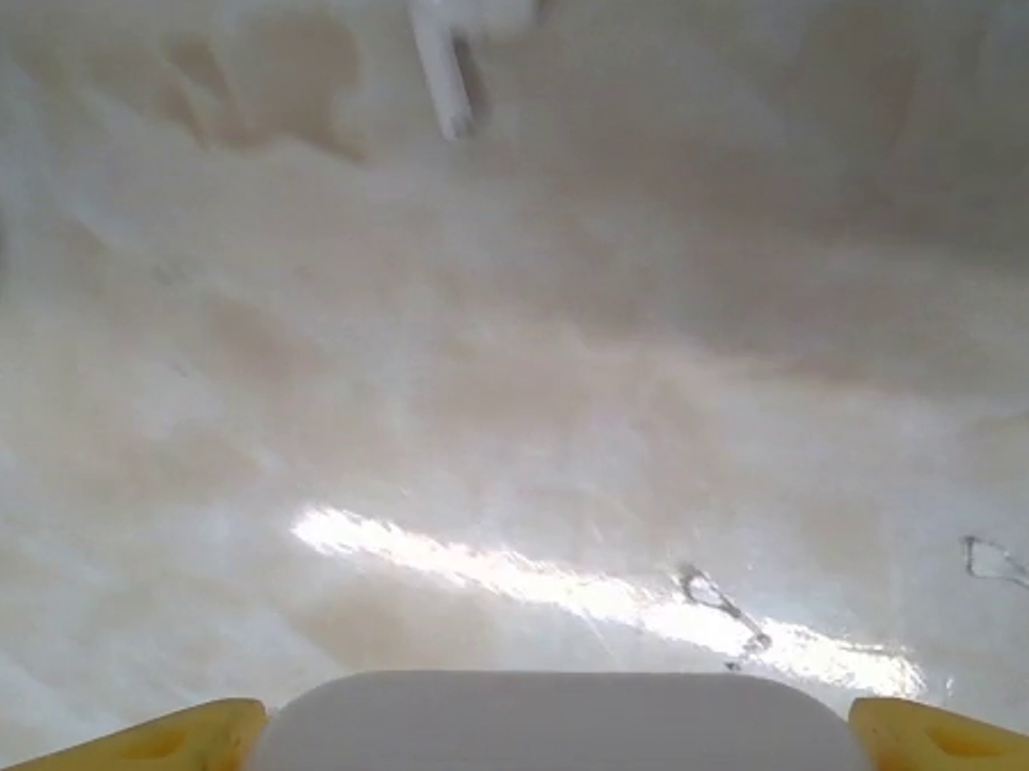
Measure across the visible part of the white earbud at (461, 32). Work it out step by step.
Real size: about 2.0 cm
Edges: (415, 32), (524, 32)
Size in the image = 524 - 415 = 109 px
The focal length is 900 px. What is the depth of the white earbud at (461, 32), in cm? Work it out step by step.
Depth = focal length * real size / size in the image = 900 * 2.0 / 109 = 16.5 cm
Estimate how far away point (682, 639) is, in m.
0.181
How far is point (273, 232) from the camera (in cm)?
17.9
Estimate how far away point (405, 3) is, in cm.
16.1
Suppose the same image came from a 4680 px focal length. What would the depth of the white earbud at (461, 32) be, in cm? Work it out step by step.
Depth = focal length * real size / size in the image = 4680 * 2.0 / 109 = 85.9 cm
